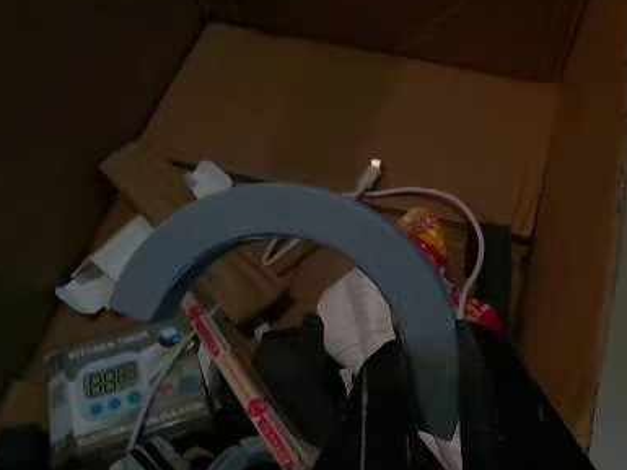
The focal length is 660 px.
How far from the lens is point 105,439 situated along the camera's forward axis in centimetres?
34.8

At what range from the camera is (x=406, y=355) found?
0.095 meters

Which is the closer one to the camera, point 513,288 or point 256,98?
point 513,288

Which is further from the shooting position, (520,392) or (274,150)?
(274,150)

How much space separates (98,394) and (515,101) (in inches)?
12.56

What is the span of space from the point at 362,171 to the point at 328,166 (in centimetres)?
2.3

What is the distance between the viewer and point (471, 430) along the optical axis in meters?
0.082

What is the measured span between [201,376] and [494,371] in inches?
11.67

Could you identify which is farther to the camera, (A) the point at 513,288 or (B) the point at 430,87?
(B) the point at 430,87

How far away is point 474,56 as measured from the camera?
450mm

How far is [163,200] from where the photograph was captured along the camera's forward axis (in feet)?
1.339

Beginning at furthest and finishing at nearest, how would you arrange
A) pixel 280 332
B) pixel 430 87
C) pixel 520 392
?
pixel 430 87 > pixel 280 332 > pixel 520 392

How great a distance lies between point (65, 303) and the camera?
0.418 m

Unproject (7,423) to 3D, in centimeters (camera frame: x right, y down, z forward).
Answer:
(-17.0, 10.6, 38.3)

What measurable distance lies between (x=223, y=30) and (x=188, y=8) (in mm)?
31

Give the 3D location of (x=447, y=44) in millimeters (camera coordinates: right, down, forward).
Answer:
(92, -131, 451)

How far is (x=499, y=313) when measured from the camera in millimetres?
335

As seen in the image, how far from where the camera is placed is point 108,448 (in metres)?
0.347

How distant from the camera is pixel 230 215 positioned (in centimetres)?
9.6

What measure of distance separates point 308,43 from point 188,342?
0.805 feet

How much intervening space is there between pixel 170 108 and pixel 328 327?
8.87 inches

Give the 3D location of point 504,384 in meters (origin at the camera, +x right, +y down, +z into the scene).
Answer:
(0.024, 0.019, 0.082)

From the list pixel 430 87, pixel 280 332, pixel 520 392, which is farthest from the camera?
pixel 430 87
